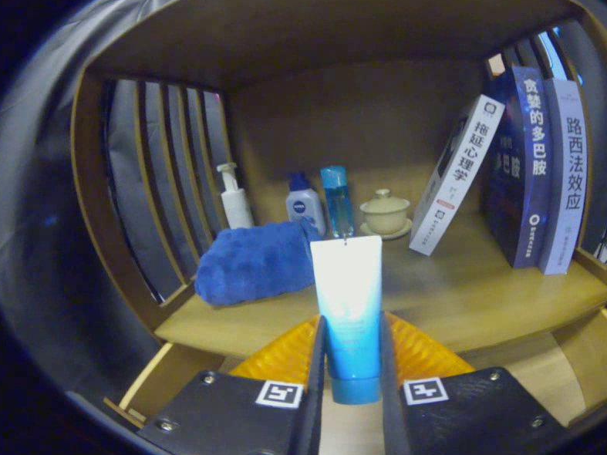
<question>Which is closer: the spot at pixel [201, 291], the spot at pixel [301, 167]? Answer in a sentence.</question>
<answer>The spot at pixel [201, 291] sits closer.</answer>
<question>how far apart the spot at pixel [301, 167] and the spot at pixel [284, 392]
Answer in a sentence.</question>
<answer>They're about 45.5 cm apart.</answer>
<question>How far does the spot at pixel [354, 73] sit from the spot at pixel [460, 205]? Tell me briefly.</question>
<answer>About 36.1 cm apart.</answer>
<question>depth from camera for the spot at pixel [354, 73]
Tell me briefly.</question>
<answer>38.4 cm from the camera.</answer>
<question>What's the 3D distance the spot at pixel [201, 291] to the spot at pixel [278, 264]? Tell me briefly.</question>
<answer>About 10.2 cm, straight-line.</answer>
